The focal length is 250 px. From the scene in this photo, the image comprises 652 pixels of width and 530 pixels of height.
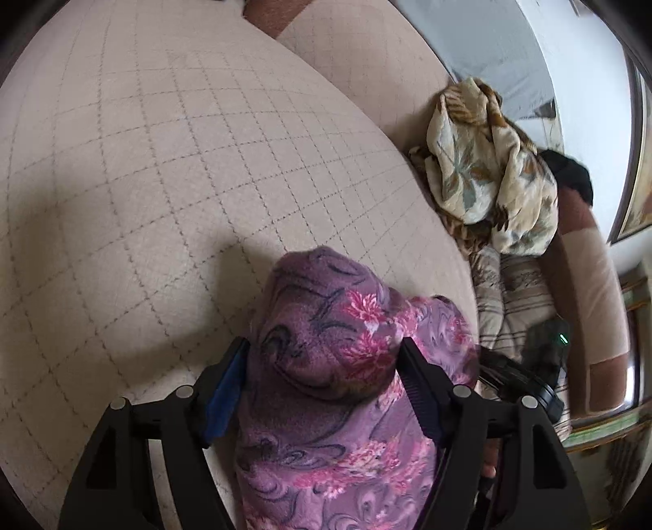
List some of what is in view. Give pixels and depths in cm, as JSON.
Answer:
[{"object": "cream floral cloth", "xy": [489, 163], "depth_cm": 41.0}, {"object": "beige quilted sofa seat", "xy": [163, 171], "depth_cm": 11.4}, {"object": "striped cushion", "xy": [513, 294], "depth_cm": 58.3}]

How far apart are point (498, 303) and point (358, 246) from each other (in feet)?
1.846

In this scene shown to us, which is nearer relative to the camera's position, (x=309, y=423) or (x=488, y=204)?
(x=309, y=423)

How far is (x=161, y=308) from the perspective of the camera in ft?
0.325

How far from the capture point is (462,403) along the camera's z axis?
0.208 feet

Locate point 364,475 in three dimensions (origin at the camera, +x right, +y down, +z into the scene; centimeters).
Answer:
(2.3, 11.6, 10.7)

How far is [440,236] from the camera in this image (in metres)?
0.469

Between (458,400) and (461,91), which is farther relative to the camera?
(461,91)

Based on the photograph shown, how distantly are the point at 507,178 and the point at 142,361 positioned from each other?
0.601m

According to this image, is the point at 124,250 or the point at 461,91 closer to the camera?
the point at 124,250

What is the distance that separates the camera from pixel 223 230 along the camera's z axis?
13.6cm

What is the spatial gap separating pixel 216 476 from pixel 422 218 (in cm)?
44.5

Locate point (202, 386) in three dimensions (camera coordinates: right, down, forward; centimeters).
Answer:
(-4.3, 4.0, 7.4)

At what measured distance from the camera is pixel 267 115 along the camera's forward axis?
195 mm

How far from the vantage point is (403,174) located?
16.55 inches

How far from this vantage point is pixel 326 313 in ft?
0.314

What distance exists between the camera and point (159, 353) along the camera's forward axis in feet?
0.303

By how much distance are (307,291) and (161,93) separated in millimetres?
179
